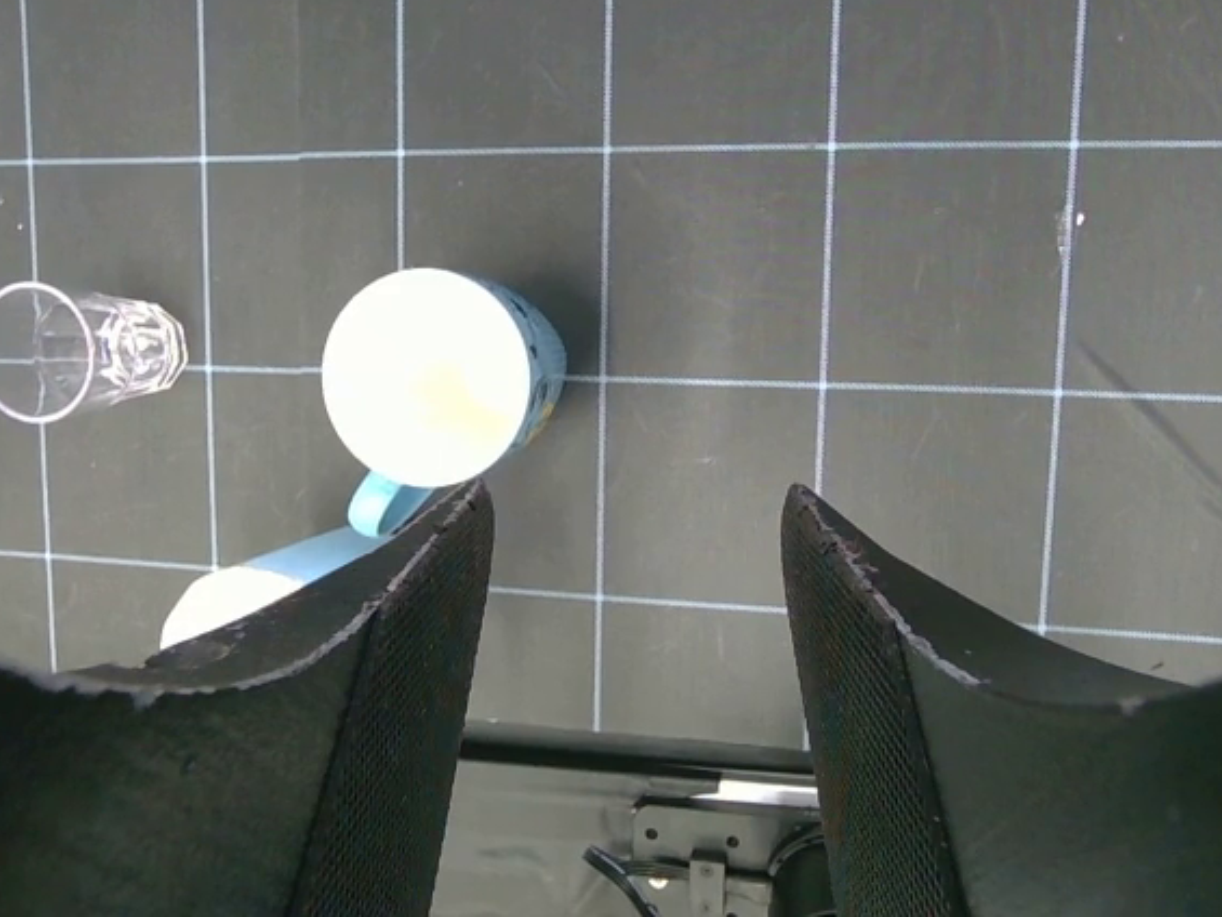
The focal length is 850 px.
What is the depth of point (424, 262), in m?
0.419
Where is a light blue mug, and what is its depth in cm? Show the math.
Pixel: (489, 349)
Edge pixels: (363, 291), (482, 472)
Span in the image = √((482 − 363)² + (472 − 291)²) = 217 px
Actual span ≈ 8.1 cm
Depth = focal length × actual span ÷ span in the image = 850 × 8.1 ÷ 217 = 31.7 cm
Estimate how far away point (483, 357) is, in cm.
31.4
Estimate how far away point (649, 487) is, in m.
0.411
